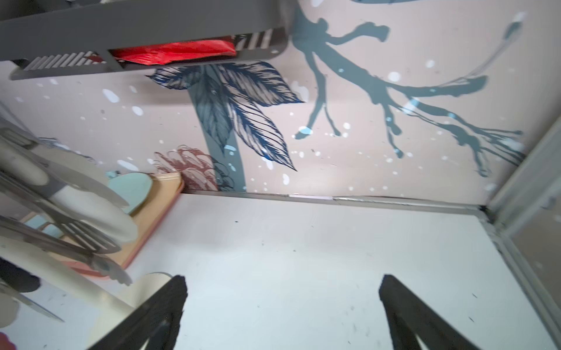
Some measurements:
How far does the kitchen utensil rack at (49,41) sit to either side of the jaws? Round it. left 26 cm
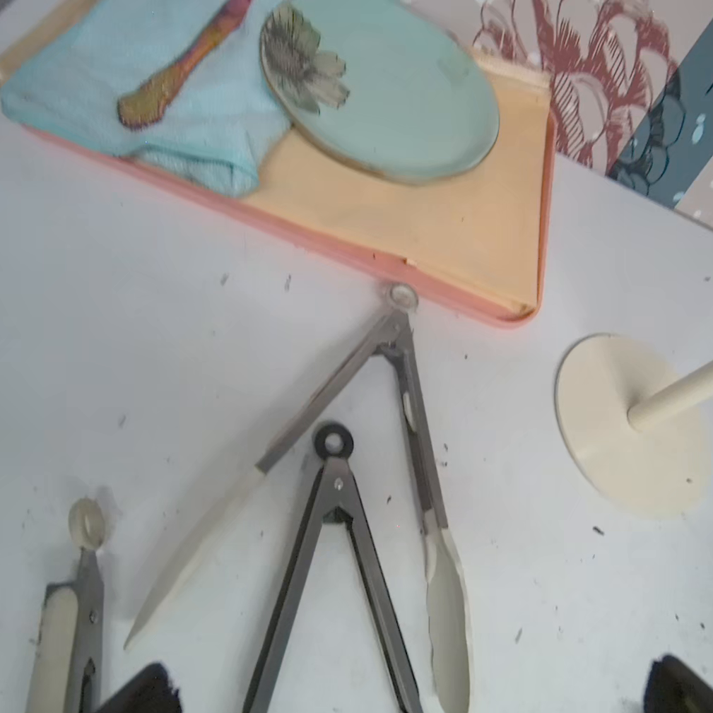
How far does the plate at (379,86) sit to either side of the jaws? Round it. left 2 cm
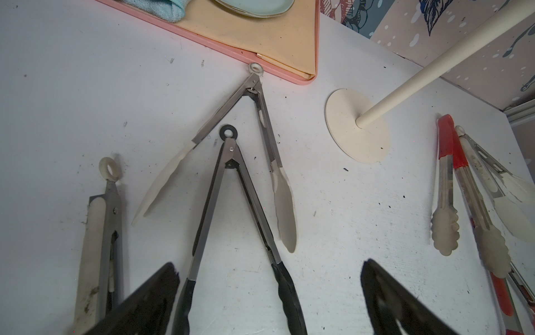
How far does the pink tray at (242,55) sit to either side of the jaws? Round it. left 4 cm
